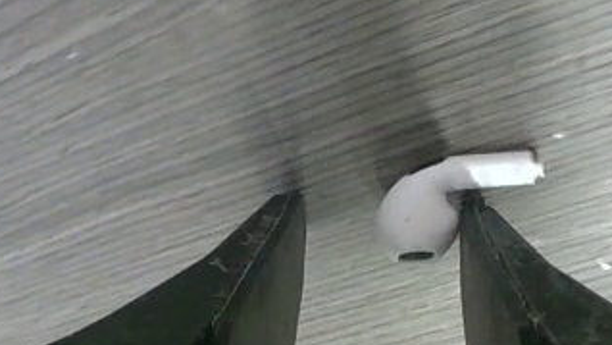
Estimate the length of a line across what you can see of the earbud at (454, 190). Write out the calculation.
True size ≈ 3.1 cm
Edges: (385, 244), (504, 152)
Apparent size = √((504 - 385)² + (244 - 152)²) = 150 px
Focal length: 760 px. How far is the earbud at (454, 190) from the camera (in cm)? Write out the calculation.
Distance = focal length · true size / apparent size = 760 · 3.1 / 150 = 15.7 cm
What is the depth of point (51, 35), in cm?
13.1
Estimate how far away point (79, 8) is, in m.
0.128
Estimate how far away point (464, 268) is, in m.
0.138
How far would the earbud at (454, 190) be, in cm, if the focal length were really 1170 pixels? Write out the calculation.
Distance = focal length · true size / apparent size = 1170 · 3.1 / 150 = 24.2 cm
